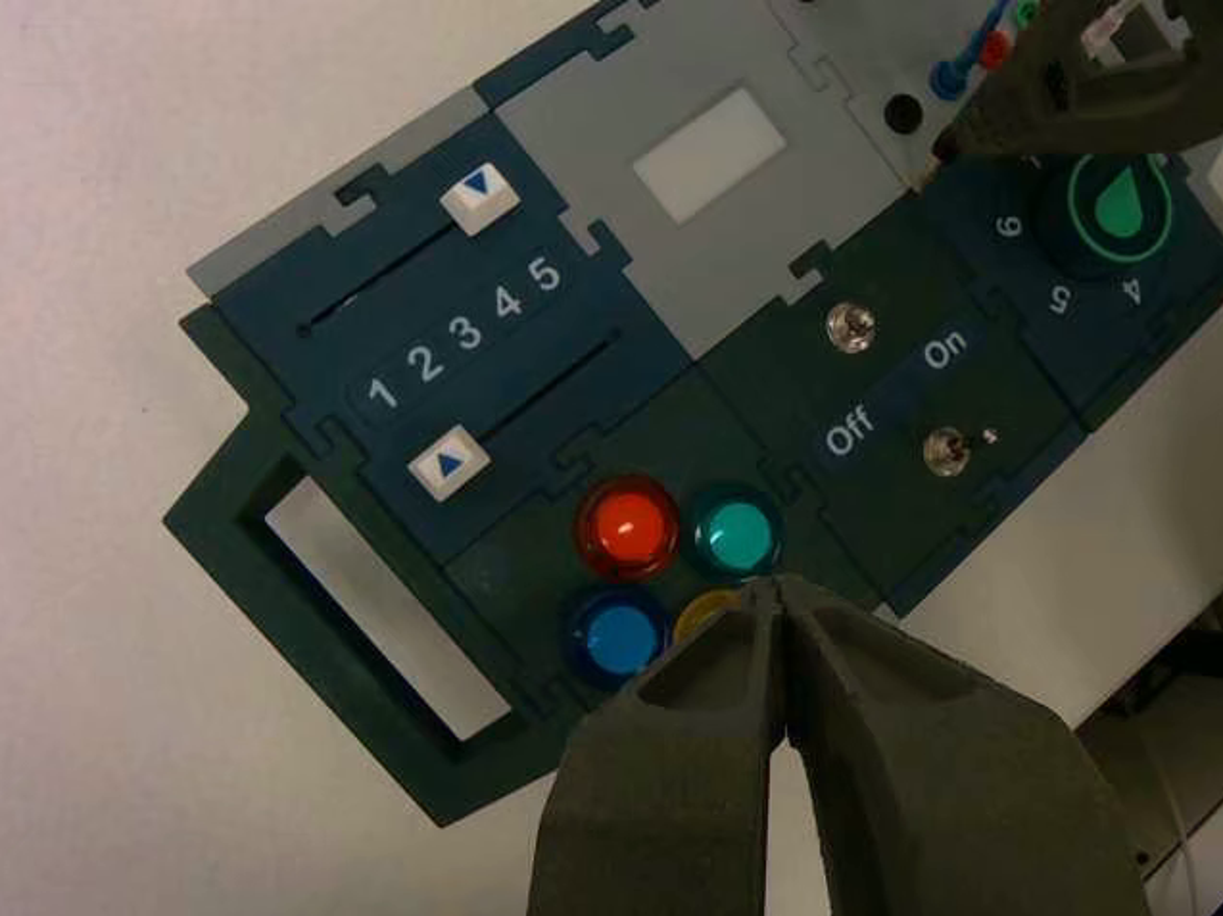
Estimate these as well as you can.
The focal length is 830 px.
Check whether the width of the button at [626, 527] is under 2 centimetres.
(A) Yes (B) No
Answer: B
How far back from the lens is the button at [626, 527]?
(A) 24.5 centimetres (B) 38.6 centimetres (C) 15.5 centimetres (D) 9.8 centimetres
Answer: A
